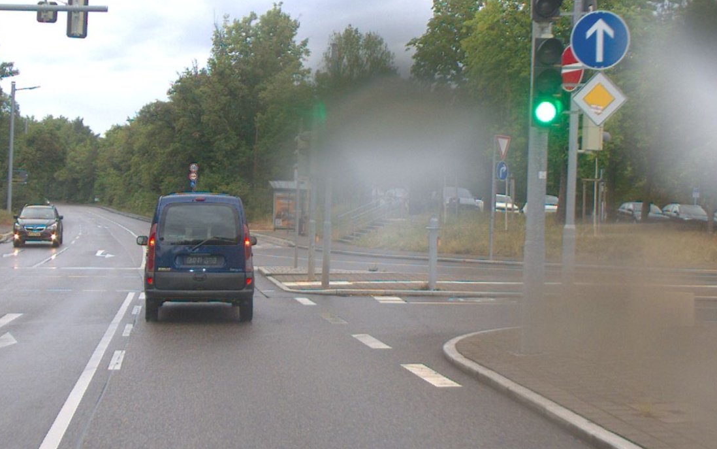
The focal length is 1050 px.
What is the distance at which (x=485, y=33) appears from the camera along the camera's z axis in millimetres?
41378

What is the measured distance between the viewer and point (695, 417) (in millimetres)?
7655

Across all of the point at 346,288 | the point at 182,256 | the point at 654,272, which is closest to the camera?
the point at 182,256

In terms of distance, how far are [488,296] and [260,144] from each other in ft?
180

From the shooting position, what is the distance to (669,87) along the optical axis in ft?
115

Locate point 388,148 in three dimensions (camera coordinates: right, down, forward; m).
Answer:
(1.40, -3.37, 49.44)

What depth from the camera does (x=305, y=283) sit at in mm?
22160

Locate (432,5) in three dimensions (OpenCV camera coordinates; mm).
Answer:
(3468, -9780, 49779)

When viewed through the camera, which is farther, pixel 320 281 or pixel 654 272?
pixel 654 272

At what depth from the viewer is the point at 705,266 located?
30.1m

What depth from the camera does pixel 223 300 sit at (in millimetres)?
14985

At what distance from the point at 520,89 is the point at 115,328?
28213 mm

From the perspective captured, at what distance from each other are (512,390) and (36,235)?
34596mm

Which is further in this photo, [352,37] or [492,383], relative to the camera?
[352,37]

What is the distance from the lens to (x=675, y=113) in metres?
42.4

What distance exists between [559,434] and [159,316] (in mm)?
8154

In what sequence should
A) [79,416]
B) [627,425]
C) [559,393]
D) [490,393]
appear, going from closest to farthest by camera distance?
1. [627,425]
2. [79,416]
3. [559,393]
4. [490,393]

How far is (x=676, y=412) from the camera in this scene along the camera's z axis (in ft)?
25.7

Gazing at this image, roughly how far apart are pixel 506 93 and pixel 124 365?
3382 cm

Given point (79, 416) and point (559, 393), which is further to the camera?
point (559, 393)

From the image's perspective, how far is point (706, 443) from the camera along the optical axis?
6782 millimetres

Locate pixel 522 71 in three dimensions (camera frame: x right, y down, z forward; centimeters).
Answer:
(609, -545, 4003)

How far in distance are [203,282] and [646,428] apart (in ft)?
27.3
